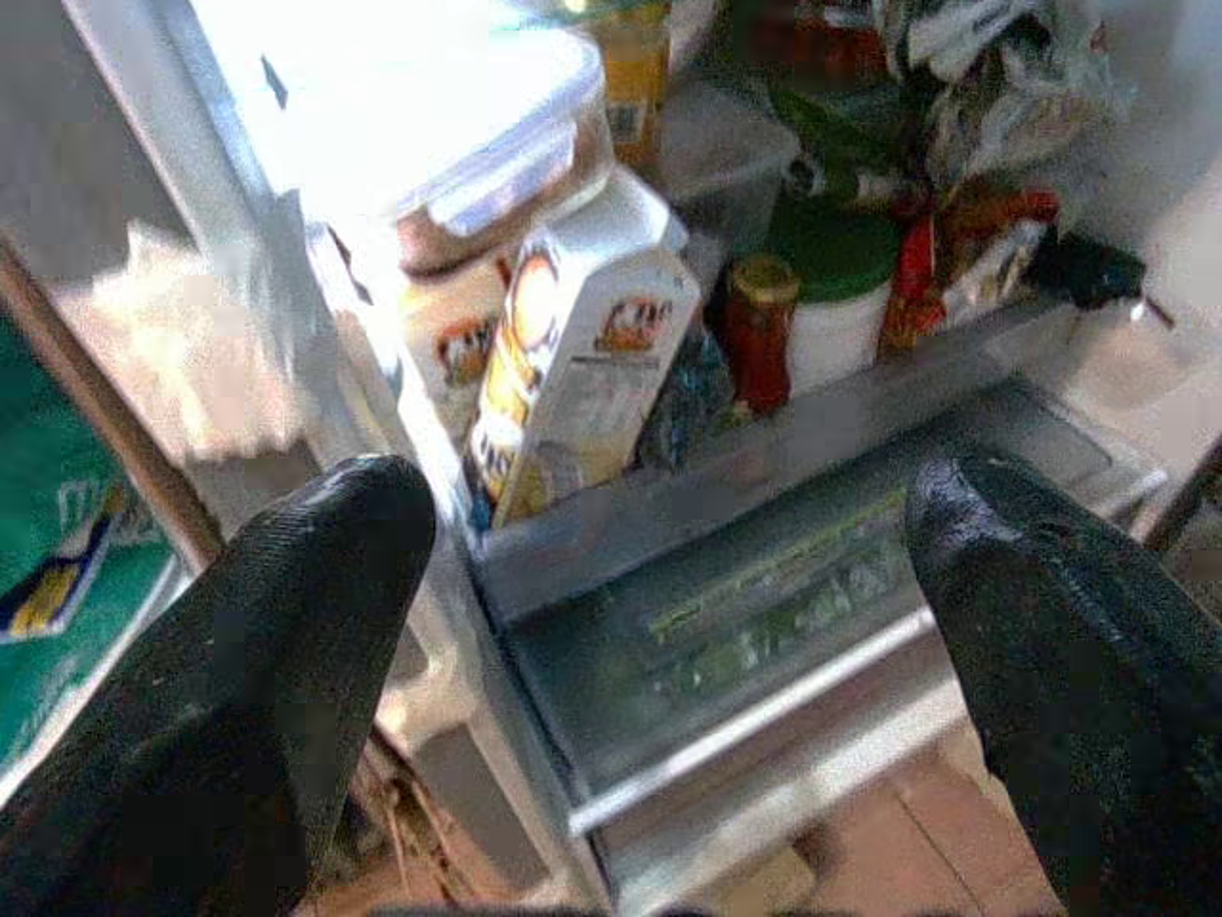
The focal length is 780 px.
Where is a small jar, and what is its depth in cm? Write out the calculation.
Position in the image: (758, 329)
Endpoints: (749, 409), (764, 253)
Span in the image = √((764 − 749)² + (409 − 253)²) = 157 px
Real span ≈ 9.4 cm
Distance from the camera = focal length × real span ÷ span in the image = 780 × 9.4 ÷ 157 = 46.7 cm
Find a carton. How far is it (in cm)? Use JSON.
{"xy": [575, 354], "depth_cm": 37.6}
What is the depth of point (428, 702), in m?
0.244
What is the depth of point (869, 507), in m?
0.572
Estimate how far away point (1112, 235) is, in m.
0.516
